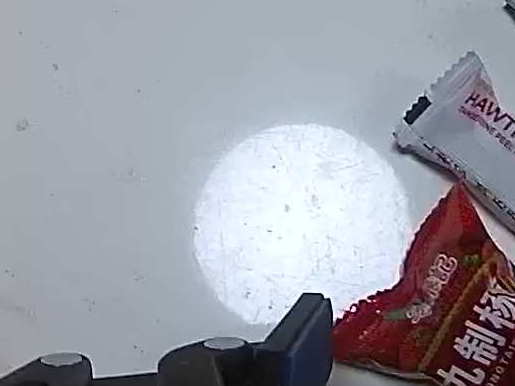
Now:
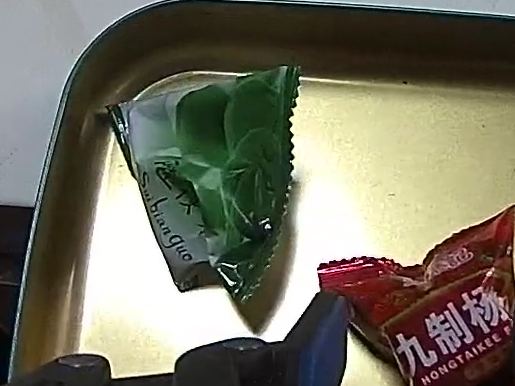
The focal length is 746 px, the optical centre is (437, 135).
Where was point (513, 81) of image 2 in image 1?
out of view
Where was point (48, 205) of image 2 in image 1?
out of view
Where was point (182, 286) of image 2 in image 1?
out of view
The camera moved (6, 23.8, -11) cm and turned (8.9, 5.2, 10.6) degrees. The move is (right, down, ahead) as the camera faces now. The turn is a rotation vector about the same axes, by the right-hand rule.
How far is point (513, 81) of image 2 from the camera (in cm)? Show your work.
Same point in image 1: out of view, so can't triangulate
Depth by eye ≈ 26.2 cm
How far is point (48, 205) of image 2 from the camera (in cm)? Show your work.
Same point in image 1: out of view, so can't triangulate
Depth by eye ≈ 19.2 cm
